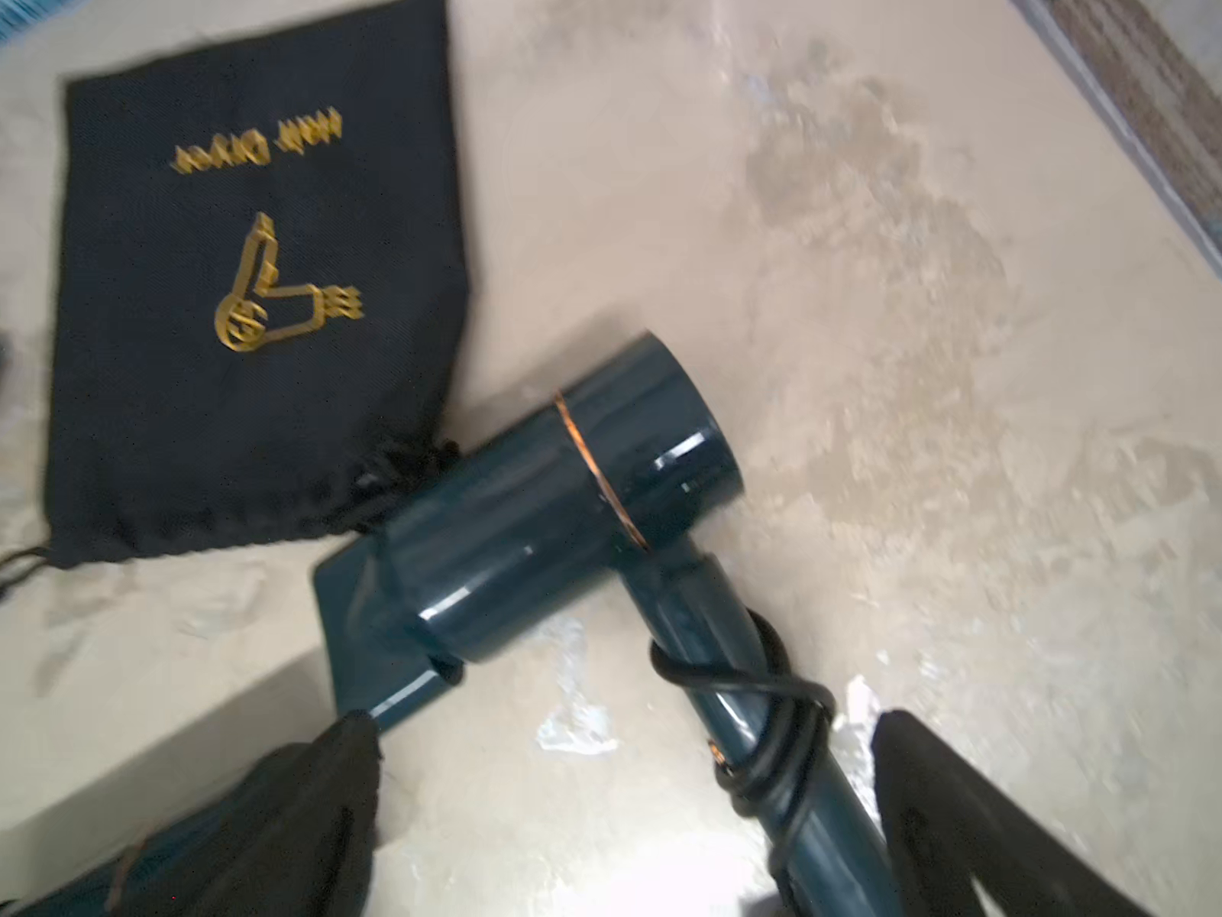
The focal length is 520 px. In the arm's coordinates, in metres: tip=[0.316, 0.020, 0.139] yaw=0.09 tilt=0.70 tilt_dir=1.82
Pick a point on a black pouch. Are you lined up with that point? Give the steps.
Black pouch: pixel (261, 316)
Spot straight below the gripper: (662, 670)
Error right in the picture ≈ -0.201 m
Error up in the picture ≈ 0.147 m
Picture right, in the arm's axes = (cos(yaw), sin(yaw)) = (cos(0.09), sin(0.09)) = (0.996, 0.090)
Picture up, in the arm's axes = (-sin(yaw), cos(yaw)) = (-0.090, 0.996)
Move = error right * picture right + error up * picture up = -0.201 * (0.996, 0.090) + 0.147 * (-0.090, 0.996) = (-0.213, 0.128) m
New position = tip + move = (0.316, 0.020) + (-0.213, 0.128) = (0.103, 0.148) m
Length of the move = sqrt((-0.213)^2 + 0.128^2) = 0.249 m
Lined up (within 0.02 m)? 0.249 >= 0.02, so no
